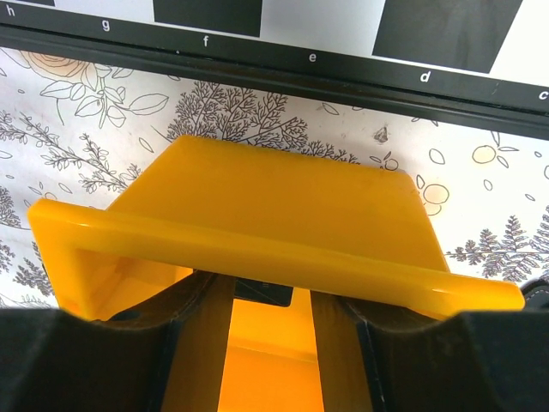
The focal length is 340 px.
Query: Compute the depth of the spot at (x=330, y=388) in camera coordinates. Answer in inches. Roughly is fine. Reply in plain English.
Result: From where the picture was taken, the spot at (x=330, y=388) is about 4 in away.
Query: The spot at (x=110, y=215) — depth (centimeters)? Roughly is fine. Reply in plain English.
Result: The camera sees the spot at (x=110, y=215) at a depth of 8 cm.
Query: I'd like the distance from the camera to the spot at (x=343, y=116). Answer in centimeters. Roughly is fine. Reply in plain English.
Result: The distance from the camera to the spot at (x=343, y=116) is 14 cm.
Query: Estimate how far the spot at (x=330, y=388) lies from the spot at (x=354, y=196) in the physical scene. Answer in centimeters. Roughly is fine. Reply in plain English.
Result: The estimated distance from the spot at (x=330, y=388) to the spot at (x=354, y=196) is 6 cm.
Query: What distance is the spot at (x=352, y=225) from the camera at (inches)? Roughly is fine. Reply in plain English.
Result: The spot at (x=352, y=225) appears at a camera distance of 4 in.
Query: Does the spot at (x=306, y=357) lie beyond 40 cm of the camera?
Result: no
